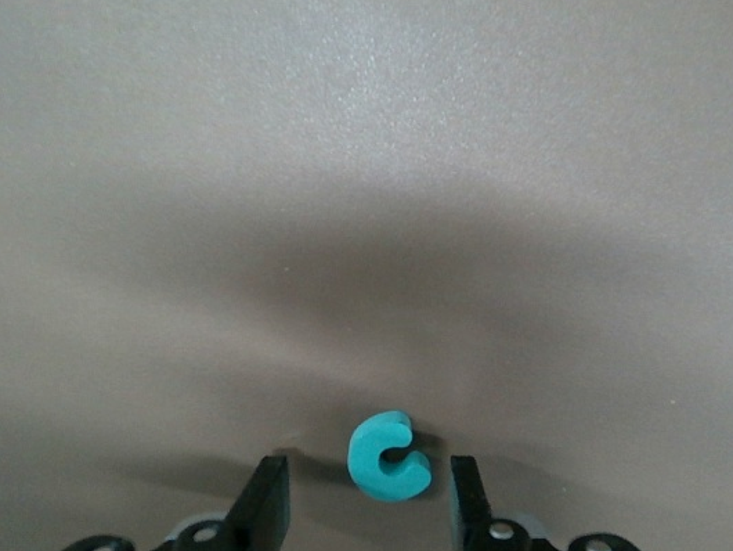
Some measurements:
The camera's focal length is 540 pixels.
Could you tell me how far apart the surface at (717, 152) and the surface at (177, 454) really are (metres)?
0.178 metres
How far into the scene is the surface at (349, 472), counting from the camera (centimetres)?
16.4 centimetres
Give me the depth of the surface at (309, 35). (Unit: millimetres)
140 millimetres
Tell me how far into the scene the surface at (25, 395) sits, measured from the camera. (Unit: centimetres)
16.3 centimetres
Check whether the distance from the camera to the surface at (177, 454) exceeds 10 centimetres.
yes
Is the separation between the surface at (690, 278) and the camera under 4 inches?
no
